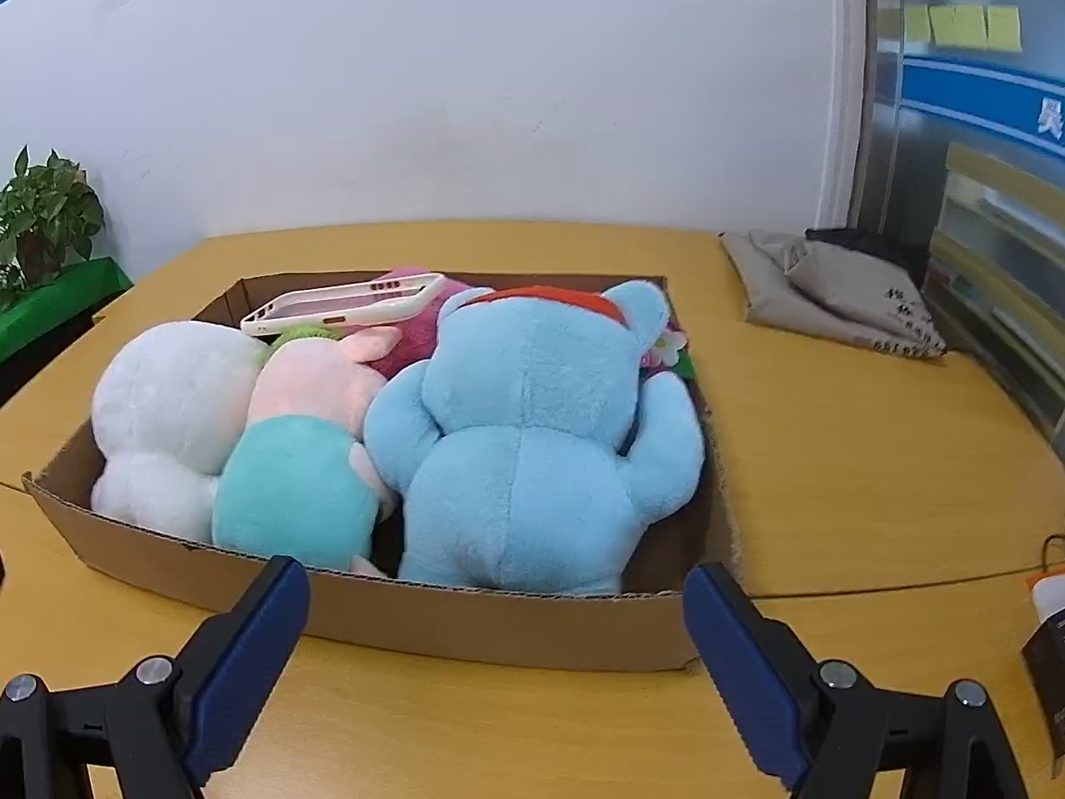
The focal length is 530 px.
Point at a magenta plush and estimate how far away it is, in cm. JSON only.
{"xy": [414, 329], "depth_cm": 32.7}
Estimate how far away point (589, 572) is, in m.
0.24
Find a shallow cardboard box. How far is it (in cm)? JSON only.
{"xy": [491, 619], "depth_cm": 22.8}
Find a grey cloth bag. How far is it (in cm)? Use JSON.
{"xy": [832, 295], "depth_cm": 57.0}
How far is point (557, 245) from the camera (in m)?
0.83
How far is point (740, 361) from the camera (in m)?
0.52
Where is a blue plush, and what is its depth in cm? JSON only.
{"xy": [534, 448], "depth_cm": 24.9}
